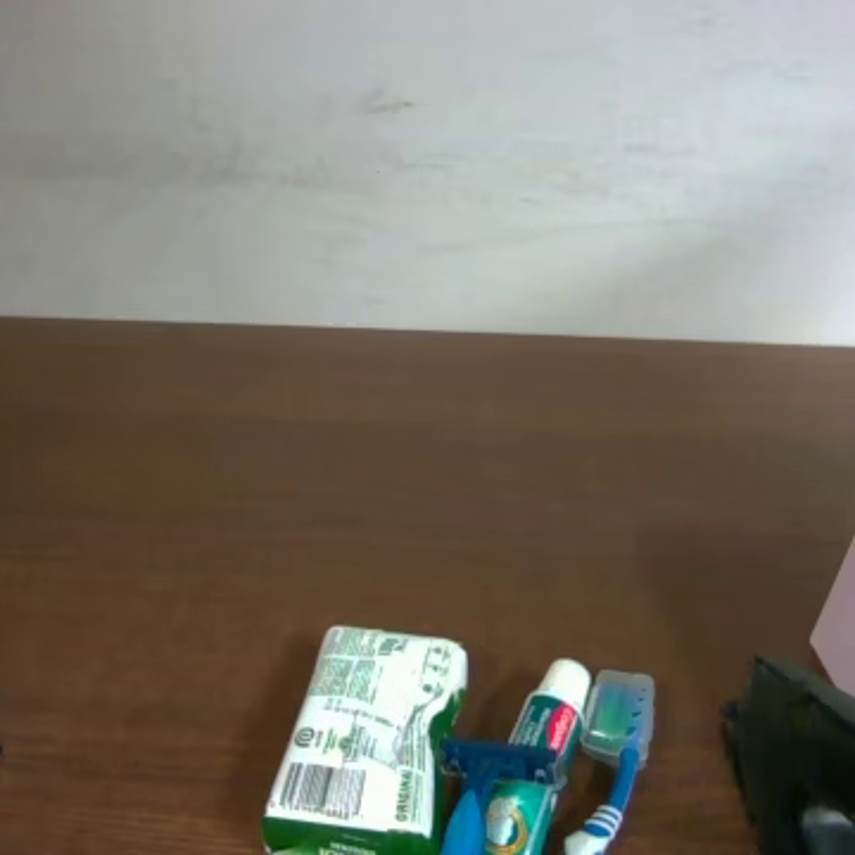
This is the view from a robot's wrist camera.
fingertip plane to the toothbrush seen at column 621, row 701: 14.3 centimetres
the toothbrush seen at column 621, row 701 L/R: right
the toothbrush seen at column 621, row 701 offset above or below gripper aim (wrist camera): 14.6 centimetres down
